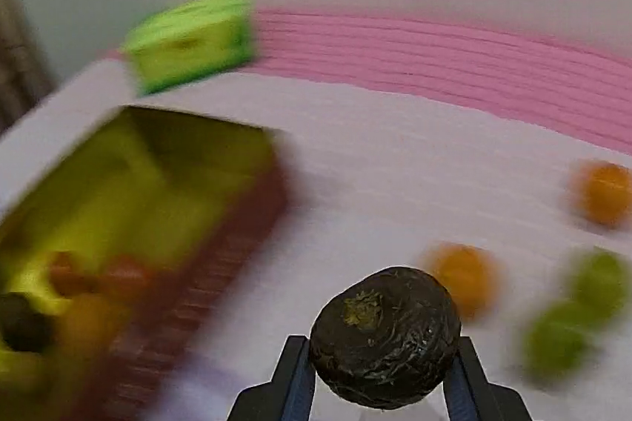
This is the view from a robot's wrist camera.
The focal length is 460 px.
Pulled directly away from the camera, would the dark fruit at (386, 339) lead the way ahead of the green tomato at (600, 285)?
no
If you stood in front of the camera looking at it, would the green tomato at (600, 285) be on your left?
yes
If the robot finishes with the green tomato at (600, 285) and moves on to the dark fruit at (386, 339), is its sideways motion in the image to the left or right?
left
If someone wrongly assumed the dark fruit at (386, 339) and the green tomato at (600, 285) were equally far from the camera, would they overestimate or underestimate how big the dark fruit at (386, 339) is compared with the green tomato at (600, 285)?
overestimate
